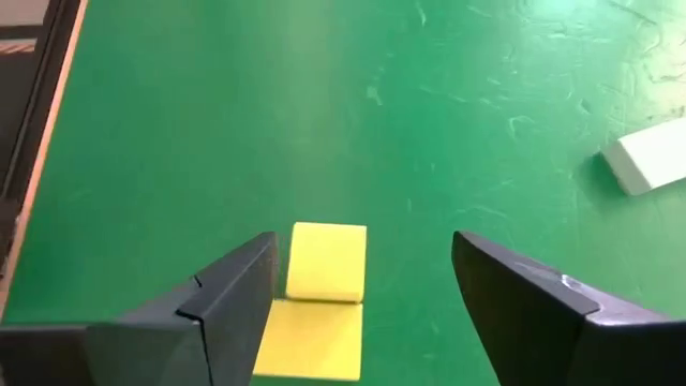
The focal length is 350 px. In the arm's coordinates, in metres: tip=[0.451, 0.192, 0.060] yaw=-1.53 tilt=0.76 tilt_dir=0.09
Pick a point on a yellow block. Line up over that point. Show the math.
Yellow block: pixel (327, 245)
Where the gripper would land: (369, 277)
Gap right in the image: about -0.017 m
Gap up in the image: about 0.009 m
Image right, in the arm's axes = (cos(yaw), sin(yaw)) = (cos(-1.53), sin(-1.53)) = (0.041, -0.999)
Image up, in the arm's axes = (-sin(yaw), cos(yaw)) = (0.999, 0.041)
Move = gap right * image right + gap up * image up = -0.017 * (0.041, -0.999) + 0.009 * (0.999, 0.041) = (0.008, 0.017) m
New position = tip + move = (0.451, 0.192) + (0.008, 0.017) = (0.459, 0.209) m
Length of the move = sqrt(0.008^2 + 0.017^2) = 0.019 m
Lined up before moving (within 0.02 m)? 0.019 < 0.02, so yes
